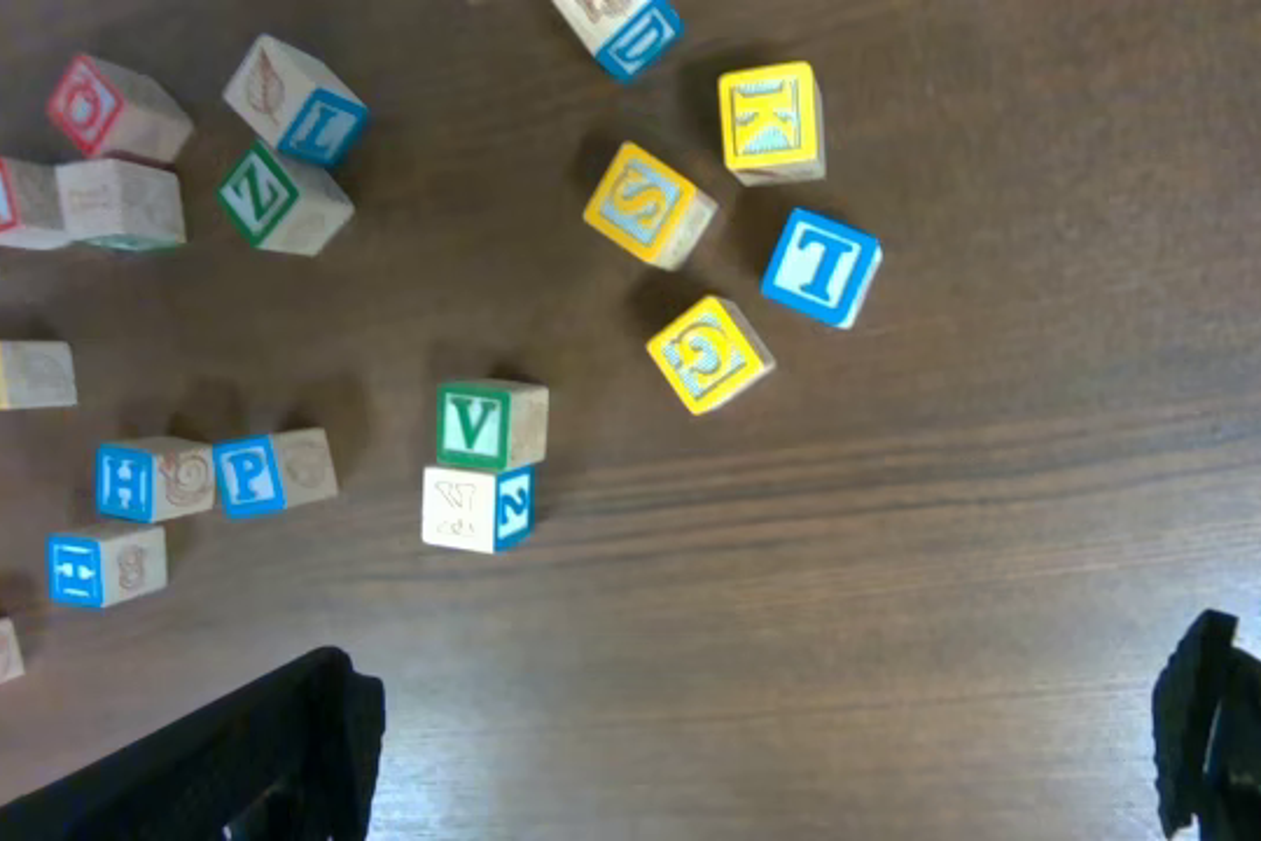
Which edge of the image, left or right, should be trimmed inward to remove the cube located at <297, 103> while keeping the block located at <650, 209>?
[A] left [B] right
A
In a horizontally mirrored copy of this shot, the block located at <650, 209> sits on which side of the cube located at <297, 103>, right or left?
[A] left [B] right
A
